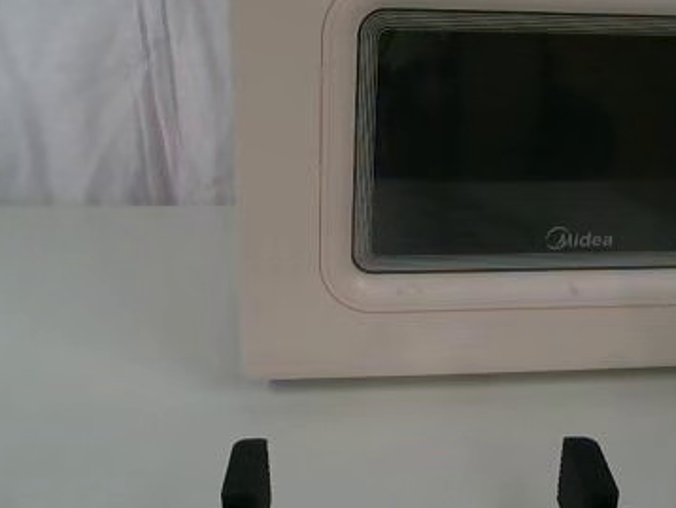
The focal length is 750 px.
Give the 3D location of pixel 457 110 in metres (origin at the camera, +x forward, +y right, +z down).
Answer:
(0.334, 0.054, -0.065)

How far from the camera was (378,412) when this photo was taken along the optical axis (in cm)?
39.1

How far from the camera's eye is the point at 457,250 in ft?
1.206

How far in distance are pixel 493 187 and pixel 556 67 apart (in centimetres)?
6.3

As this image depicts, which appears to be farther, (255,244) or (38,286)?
(38,286)

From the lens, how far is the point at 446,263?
37.0cm

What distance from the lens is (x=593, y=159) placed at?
13.85 inches

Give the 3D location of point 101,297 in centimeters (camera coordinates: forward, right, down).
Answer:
(50.0, -15.5, 2.8)

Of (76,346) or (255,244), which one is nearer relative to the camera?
(255,244)

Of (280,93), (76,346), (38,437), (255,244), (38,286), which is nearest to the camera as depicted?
(280,93)

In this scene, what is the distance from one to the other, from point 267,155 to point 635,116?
173 millimetres

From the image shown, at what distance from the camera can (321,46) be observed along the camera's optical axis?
1.015 feet

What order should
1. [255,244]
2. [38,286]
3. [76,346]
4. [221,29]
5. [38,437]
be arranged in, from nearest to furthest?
[255,244] < [38,437] < [76,346] < [38,286] < [221,29]

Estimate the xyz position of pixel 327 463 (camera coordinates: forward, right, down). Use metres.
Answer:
(0.360, -0.005, 0.098)

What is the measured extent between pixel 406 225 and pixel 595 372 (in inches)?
5.85

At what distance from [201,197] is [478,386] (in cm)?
38.3

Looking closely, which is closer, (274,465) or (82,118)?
(274,465)

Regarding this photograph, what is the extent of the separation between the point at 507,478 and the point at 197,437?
15.1 cm

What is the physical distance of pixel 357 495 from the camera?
34.1cm

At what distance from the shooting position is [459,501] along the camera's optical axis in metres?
0.337

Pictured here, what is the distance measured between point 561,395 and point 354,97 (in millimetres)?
199

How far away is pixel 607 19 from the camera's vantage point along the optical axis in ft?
1.040

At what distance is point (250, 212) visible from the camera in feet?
1.118
